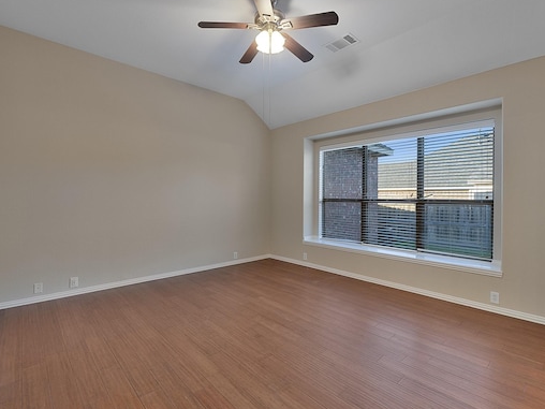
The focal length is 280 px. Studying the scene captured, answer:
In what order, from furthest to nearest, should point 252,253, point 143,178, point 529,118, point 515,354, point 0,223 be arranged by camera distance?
point 252,253, point 143,178, point 0,223, point 529,118, point 515,354

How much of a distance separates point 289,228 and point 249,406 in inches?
154

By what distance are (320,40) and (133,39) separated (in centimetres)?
225

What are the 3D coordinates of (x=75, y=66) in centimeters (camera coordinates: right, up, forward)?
(-253, 180, 373)

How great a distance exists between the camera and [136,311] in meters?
3.28

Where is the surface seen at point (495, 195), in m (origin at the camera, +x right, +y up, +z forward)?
(2.75, 0.11, 3.21)

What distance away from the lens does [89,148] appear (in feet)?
12.7

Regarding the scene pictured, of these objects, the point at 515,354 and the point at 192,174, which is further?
the point at 192,174

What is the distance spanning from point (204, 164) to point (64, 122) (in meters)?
1.95

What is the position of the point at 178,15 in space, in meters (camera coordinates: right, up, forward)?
(-0.96, 1.97, 2.90)

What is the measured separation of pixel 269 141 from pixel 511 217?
436cm

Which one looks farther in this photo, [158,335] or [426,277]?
[426,277]

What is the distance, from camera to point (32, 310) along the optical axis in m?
3.35

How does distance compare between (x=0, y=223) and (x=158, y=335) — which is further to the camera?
(x=0, y=223)

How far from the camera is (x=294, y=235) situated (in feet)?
17.9

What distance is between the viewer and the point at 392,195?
4310mm

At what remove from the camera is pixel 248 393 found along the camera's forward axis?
1903 millimetres

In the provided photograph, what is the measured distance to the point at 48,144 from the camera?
3616 millimetres

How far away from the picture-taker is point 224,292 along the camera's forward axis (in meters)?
3.85

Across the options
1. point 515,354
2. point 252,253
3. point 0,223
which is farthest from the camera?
point 252,253

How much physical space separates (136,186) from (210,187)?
1.21 m

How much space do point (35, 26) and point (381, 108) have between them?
440 centimetres

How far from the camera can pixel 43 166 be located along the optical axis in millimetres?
3582
